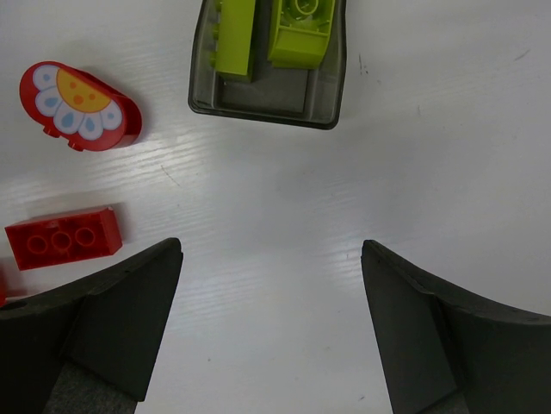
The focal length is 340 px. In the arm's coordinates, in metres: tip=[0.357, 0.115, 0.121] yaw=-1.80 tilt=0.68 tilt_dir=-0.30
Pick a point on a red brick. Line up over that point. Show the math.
Red brick: pixel (62, 238)
Going straight down, the gripper lands at: (268, 202)
Gap right in the picture: about -0.141 m
Gap up in the picture: about -0.020 m
Picture right, in the arm's axes = (cos(yaw), sin(yaw)) = (cos(-1.80), sin(-1.80)) = (-0.227, -0.974)
Picture up, in the arm's axes = (-sin(yaw), cos(yaw)) = (0.974, -0.227)
Move = gap right * picture right + gap up * picture up = -0.141 * (-0.227, -0.974) + (-0.020) * (0.974, -0.227) = (0.013, 0.142) m
Target = tip + move = (0.357, 0.115) + (0.013, 0.142) = (0.370, 0.257) m
Distance to move = sqrt(0.013^2 + 0.142^2) = 0.143 m
Lined up already (within 0.02 m)? 0.143 >= 0.02, so no
